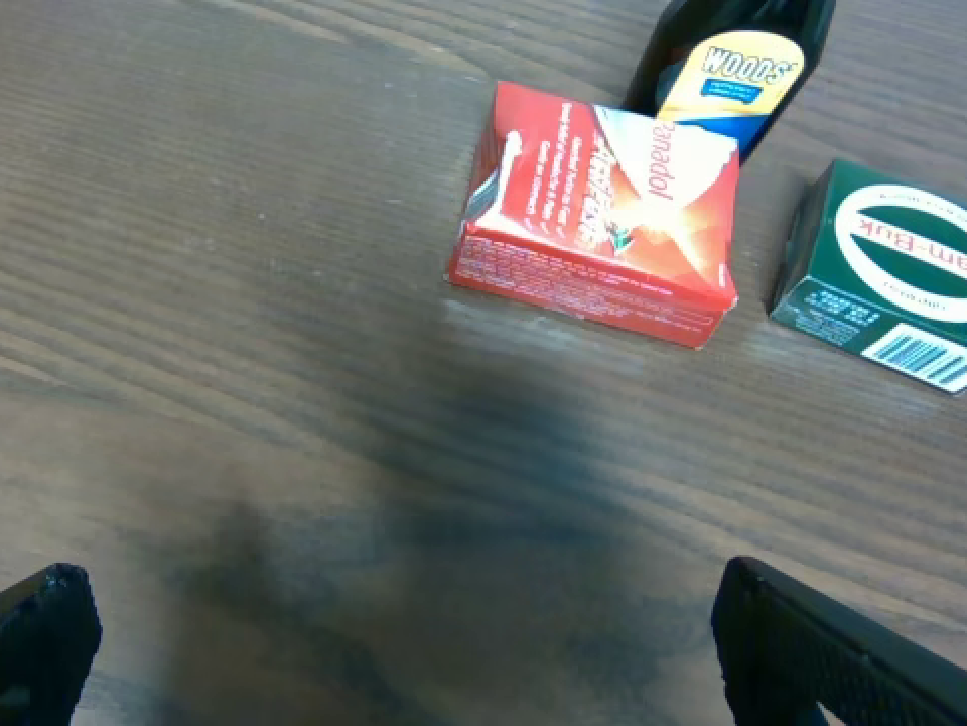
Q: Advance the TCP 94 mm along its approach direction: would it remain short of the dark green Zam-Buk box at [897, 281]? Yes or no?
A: yes
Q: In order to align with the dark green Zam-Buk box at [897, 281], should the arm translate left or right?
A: Pretty sure it's right.
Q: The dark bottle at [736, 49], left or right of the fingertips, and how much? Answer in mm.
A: It comes to 108 mm right.
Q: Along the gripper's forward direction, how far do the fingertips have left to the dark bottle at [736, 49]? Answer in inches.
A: 6.1 in along the approach axis.
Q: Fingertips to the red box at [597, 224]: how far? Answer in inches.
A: It measures 5.7 in.
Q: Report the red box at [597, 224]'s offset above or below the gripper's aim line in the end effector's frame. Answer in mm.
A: Shift 23 mm up.
